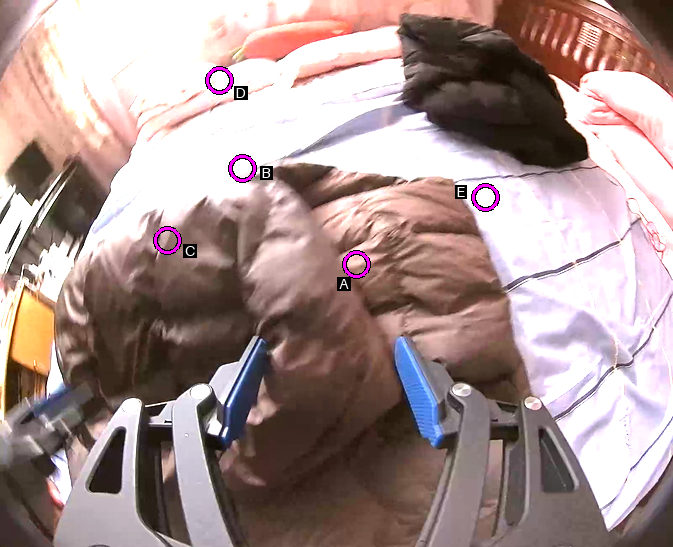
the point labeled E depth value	30.0 centimetres.
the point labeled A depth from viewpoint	18.5 centimetres.
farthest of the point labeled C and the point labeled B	The point labeled B.
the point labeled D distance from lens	73.7 centimetres.
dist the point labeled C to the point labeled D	100.8 centimetres.
